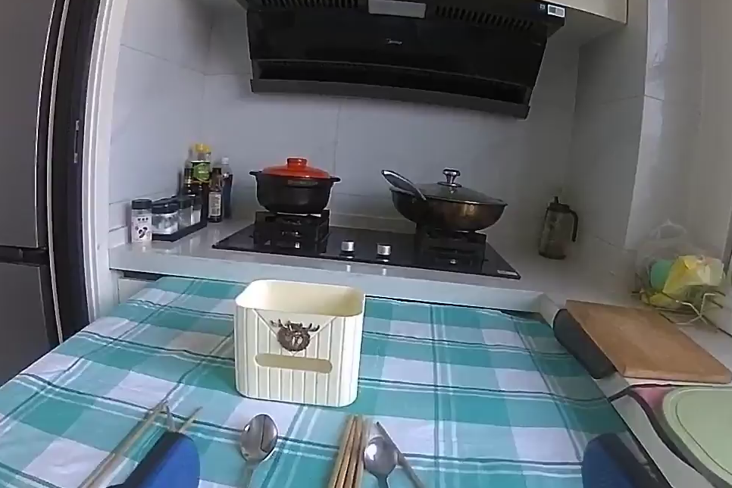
In distance from the camera, the black stove at (306, 236) compared with the cream utensil holder at (298, 335) is farther.
Carrying the wooden board at (639, 342) to the black stove at (306, 236) means a horizontal move to the left in the frame.
The cream utensil holder at (298, 335) reaches the wooden board at (639, 342) after moving, by the camera's directions, 51.1 centimeters right, 2.8 centimeters down and 13.4 centimeters forward.
Looking at the image, the black stove at (306, 236) is positioned relative to the cream utensil holder at (298, 335) in this vertical direction: up.
